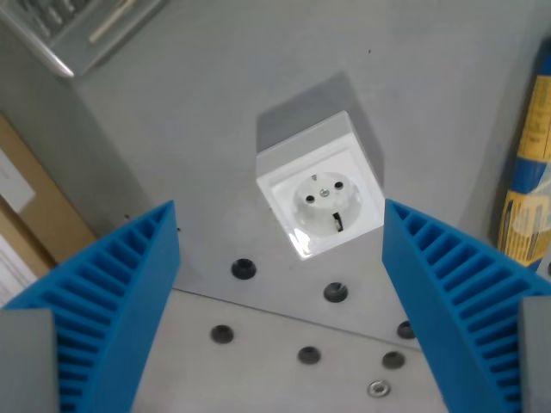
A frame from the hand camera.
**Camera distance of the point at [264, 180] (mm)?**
Estimated at 298 mm.

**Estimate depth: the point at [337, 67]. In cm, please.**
31.5 cm, roughly.

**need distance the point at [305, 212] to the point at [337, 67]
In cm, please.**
Roughly 9.0 cm in a straight line.

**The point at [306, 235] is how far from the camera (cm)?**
31.2 cm, roughly.

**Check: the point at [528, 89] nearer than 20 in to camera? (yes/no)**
Yes

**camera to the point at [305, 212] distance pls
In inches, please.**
About 12.4 in from the camera.

